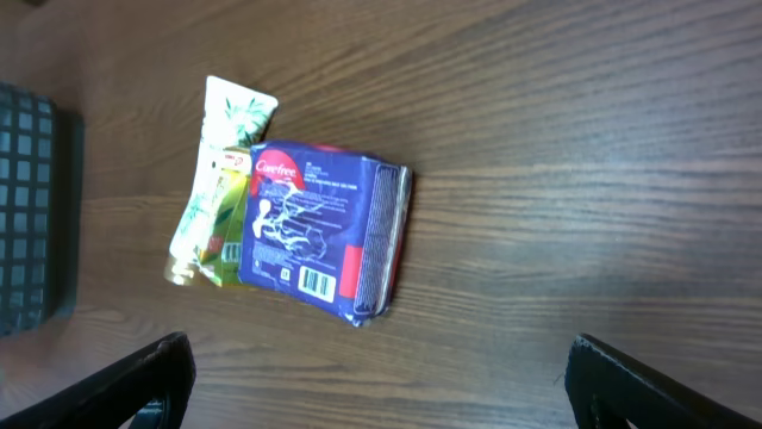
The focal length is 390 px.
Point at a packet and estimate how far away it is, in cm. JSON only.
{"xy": [329, 194], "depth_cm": 28.3}
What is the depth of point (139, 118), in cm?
52.9
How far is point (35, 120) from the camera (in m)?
0.553
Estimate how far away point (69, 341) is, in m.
0.607
